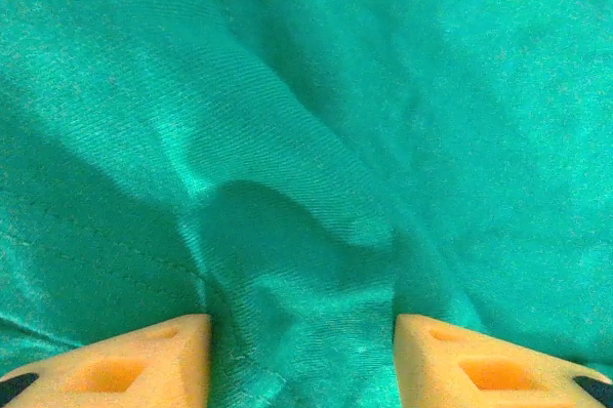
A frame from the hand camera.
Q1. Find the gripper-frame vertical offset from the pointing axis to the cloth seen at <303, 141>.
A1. 0.043 m up

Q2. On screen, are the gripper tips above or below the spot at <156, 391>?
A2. above

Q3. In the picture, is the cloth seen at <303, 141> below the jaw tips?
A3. no

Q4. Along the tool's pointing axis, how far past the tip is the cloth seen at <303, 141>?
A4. 0.013 m

